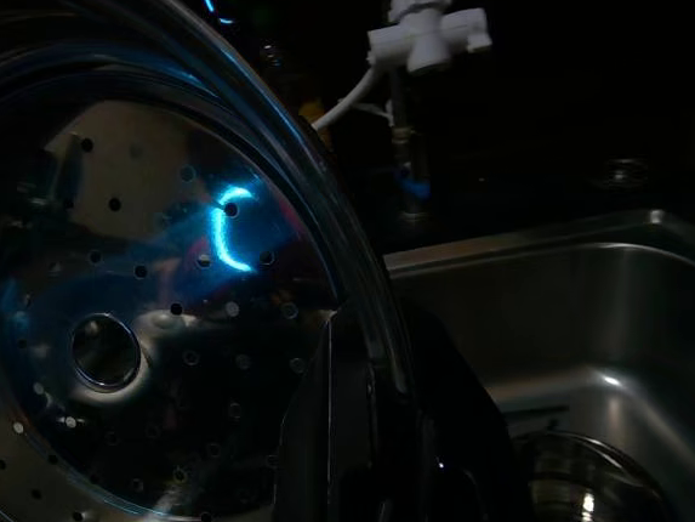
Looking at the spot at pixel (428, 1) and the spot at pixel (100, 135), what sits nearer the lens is the spot at pixel (100, 135).
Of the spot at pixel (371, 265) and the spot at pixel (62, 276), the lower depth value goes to the spot at pixel (371, 265).
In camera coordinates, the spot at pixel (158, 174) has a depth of 0.129 m.
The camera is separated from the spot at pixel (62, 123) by 0.129 m.
